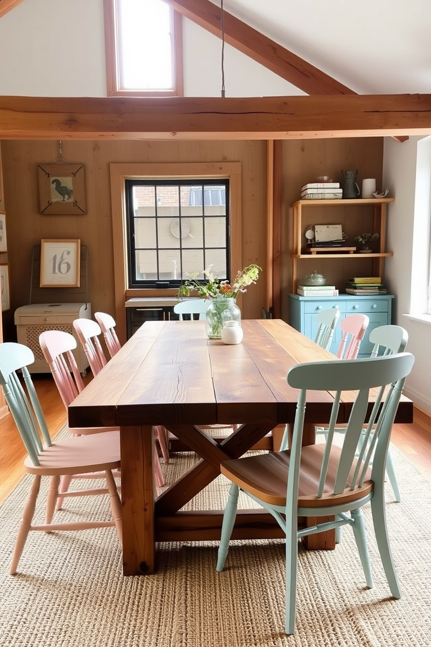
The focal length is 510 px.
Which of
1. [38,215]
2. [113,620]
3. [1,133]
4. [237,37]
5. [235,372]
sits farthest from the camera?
[38,215]

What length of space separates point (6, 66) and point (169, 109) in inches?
83.9

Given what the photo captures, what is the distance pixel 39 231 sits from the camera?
537 cm

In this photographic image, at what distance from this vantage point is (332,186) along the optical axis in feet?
16.0

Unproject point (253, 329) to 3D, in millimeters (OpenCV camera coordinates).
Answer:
(245, 38, 3250)

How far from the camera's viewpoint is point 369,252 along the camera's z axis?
5.10 metres

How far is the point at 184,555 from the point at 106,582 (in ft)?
1.08

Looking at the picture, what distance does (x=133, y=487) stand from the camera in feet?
6.15

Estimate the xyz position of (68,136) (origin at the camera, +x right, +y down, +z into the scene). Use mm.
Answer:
(-1025, -1301, 3578)

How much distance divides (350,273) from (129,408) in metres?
4.18

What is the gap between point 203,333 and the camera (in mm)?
3061

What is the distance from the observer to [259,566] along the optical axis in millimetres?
2001

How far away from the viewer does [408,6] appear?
3094 millimetres

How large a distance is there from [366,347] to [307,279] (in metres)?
0.86

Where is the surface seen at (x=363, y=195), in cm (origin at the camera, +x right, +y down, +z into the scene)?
(144, -125, 497)

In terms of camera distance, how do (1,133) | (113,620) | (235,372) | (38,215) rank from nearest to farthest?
(113,620)
(235,372)
(1,133)
(38,215)

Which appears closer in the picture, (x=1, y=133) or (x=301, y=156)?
(x=1, y=133)

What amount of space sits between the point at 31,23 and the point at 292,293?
347 centimetres

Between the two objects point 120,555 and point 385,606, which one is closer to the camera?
point 385,606

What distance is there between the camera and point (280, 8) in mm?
3896

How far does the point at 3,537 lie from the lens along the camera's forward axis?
89.3 inches

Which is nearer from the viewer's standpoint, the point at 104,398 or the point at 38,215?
the point at 104,398

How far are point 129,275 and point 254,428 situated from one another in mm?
3738
